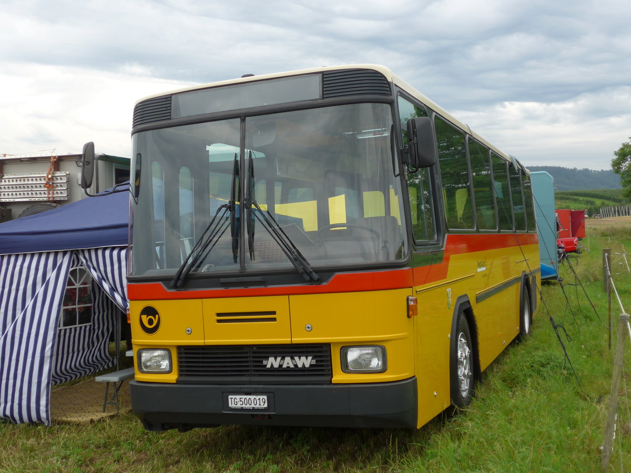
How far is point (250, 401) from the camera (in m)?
5.691
